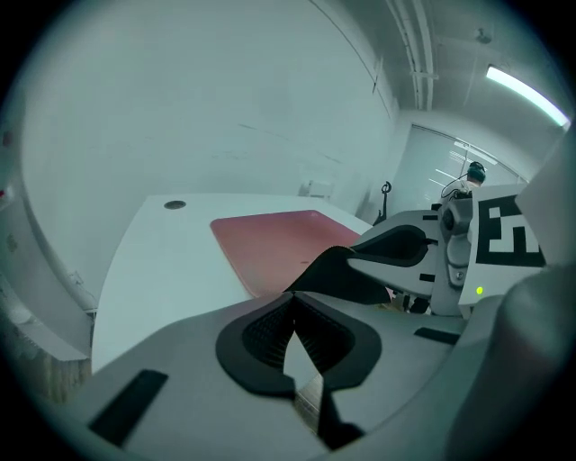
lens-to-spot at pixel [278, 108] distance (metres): 0.574
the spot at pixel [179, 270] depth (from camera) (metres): 0.171
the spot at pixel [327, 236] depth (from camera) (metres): 0.392
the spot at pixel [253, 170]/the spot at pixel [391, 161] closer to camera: spot at pixel [253, 170]
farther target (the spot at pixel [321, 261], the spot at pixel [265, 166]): spot at pixel [265, 166]
